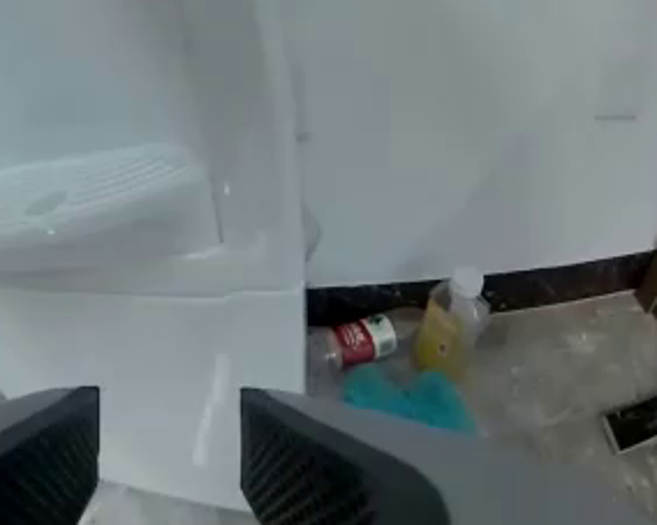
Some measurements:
Query: Guess how far the blue cloth at <424, 403> is from the lens. Answer in meters.
Result: 0.467 m
Query: Is it the spot at <456, 107> or the spot at <480, 385> that's closer to the camera?
Result: the spot at <456, 107>
Query: How far away from the viewer does the spot at <183, 472> sit in meters?
Result: 0.296 m
